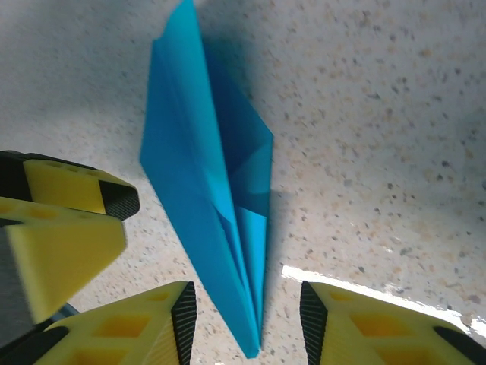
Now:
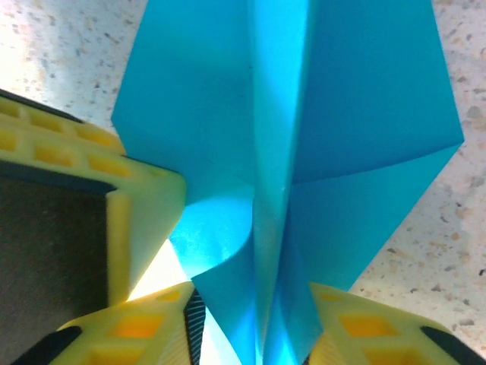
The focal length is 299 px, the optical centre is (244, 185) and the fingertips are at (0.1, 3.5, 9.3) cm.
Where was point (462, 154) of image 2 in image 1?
[277, 147]
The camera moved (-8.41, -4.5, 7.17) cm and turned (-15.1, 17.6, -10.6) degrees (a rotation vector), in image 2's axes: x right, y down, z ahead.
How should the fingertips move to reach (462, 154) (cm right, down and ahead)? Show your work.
In image 1: (277, 147)
Lens distortion: small
With the camera's turn undone = (277, 147) rotated by (15.1, -17.6, 10.6) degrees = (198, 60)
Shift in x = 198 - 462 = -264 px
Pixels from centre = 198 - 244 = -46 px
Depth = (focal length * move right - pixels from centre * move ahead) / shift = (299 * (-8.41) - (-46) * 7.17) / (-264) = (-2514.59 - (-329.82)) / (-264) = -2184.77 / (-264) = 8.3 cm
Right of the camera = (x - centre x) * depth / focal length = (462 - 244) * 8.3 / 299 = 6.1 cm
Down from the camera = (y - centre y) * depth / focal length = (154 - 185) * 8.3 / 299 = -0.9 cm
From the fingertips = (right, down, depth) - fingertips = (6.1, -0.9, 8.3) - (0.1, 3.5, 9.3) = (6.0, -4.4, -1.0) cm
Between the fingers? no
